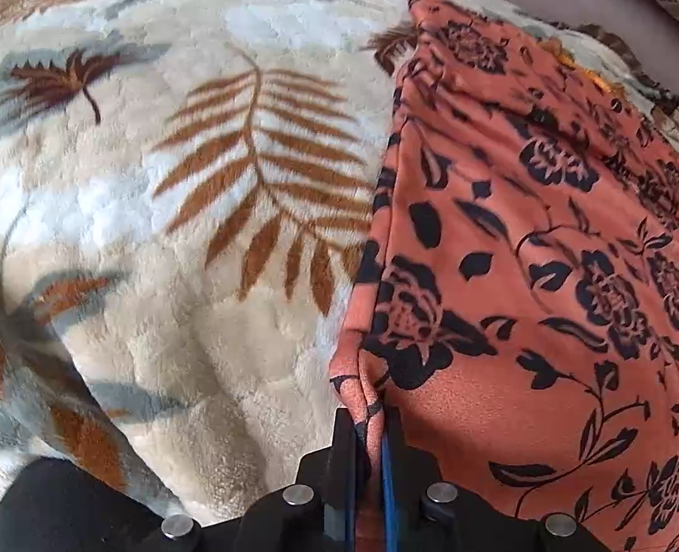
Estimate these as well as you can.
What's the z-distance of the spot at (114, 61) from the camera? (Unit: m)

Approx. 0.183 m.

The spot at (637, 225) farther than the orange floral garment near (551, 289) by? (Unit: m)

Approx. 0.051 m.

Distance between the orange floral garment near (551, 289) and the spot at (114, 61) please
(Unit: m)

Approx. 0.286 m.

